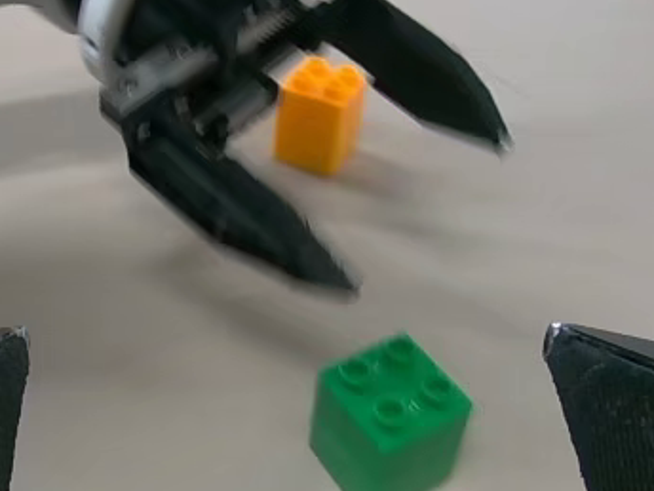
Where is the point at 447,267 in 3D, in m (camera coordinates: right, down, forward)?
(0.045, 0.008, 0.296)

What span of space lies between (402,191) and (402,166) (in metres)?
0.020

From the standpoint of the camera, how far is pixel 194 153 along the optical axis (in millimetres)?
220

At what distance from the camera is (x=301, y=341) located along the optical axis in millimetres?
253

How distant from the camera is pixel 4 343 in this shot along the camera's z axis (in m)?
0.089

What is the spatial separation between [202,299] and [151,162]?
5.8 cm

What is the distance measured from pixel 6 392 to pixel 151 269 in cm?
18.7

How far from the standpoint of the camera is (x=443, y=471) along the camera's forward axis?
215mm

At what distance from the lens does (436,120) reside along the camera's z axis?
25.5cm

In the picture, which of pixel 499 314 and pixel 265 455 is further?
pixel 499 314

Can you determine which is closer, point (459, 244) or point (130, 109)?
point (130, 109)

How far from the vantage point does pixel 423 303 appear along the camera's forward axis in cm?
27.7

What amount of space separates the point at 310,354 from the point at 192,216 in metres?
0.063

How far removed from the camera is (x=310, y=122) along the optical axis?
0.328 meters

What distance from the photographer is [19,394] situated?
9.3cm

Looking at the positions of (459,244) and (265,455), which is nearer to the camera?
(265,455)

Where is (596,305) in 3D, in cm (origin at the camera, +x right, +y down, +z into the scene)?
(9.7, 2.2, 29.1)

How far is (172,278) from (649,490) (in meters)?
0.206

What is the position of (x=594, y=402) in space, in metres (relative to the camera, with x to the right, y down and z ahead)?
(0.032, 0.019, 0.096)

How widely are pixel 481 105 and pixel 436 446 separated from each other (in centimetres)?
10.7

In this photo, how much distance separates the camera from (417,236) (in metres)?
0.310
